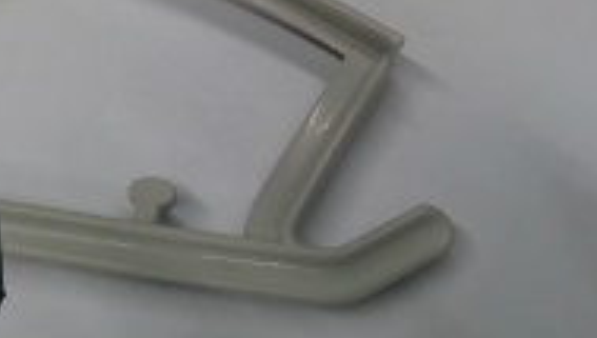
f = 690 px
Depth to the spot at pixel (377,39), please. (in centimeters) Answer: 16.4
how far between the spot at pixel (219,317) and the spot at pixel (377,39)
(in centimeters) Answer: 7.4
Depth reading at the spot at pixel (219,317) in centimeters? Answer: 13.6
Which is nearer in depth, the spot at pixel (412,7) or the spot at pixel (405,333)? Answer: spot at pixel (405,333)
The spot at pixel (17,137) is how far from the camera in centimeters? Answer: 15.7
